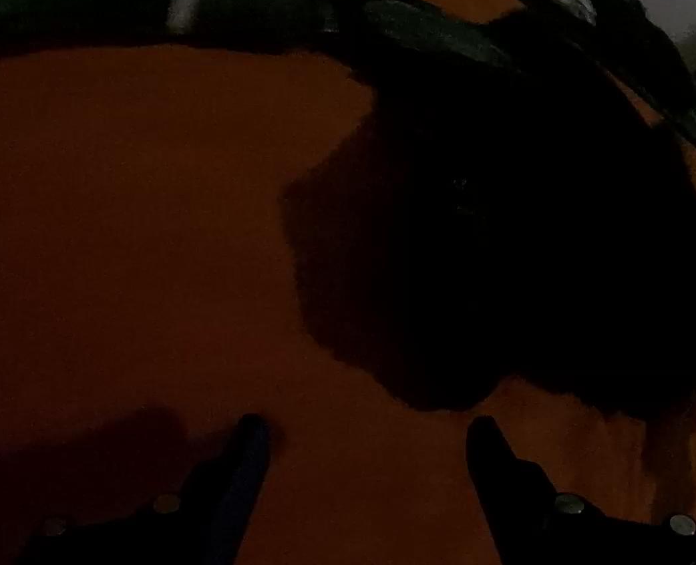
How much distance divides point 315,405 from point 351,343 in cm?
3.1

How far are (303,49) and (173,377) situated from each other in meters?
0.196

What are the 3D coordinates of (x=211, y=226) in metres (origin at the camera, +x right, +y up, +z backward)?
(-0.058, 0.025, -0.169)

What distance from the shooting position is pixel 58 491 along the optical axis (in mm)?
110

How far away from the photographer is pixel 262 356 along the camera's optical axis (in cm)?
15.8

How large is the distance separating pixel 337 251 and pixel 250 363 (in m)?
0.063

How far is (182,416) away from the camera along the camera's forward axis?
0.139 metres

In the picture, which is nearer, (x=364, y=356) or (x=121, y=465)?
(x=121, y=465)

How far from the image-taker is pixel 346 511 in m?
0.149

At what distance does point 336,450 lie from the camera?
0.514ft

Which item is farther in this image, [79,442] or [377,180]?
[377,180]

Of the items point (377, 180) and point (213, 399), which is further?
point (377, 180)

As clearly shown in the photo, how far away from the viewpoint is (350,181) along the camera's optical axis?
0.656ft

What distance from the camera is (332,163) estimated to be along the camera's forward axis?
0.200 metres

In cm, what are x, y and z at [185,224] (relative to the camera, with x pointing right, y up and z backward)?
(-6.9, 2.6, -16.6)

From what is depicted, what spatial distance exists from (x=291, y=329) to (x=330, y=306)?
2.0 cm

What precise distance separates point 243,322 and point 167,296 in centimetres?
3.3

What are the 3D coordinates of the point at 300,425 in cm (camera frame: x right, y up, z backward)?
(-1.9, -5.6, -15.5)

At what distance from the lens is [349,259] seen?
18.6 cm

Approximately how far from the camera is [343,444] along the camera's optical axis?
6.23 inches

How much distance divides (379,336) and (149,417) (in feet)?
0.333
